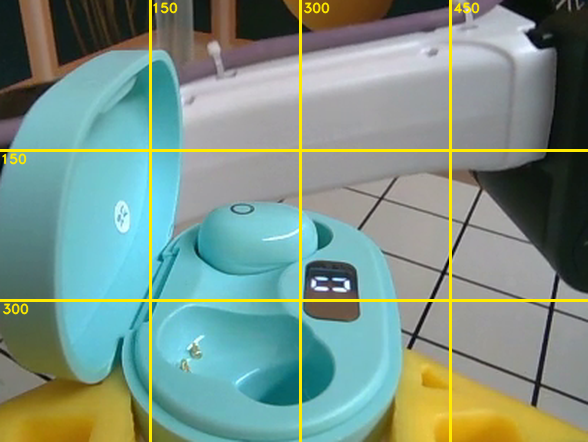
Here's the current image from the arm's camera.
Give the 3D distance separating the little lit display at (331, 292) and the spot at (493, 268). ~547 mm.
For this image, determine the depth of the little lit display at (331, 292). ~89 mm.
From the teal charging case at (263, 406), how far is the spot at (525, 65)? ~181 mm.
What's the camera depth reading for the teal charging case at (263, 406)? ~70 mm.
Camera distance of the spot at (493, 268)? ~599 mm.
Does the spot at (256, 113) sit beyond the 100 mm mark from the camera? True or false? True.
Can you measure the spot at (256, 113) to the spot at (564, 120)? ~113 mm.
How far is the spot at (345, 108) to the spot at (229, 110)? ~44 mm.
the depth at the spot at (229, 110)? ~208 mm.
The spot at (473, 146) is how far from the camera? ~228 mm.
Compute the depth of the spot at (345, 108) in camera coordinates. ~214 mm.
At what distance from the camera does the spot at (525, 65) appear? ~208 mm.
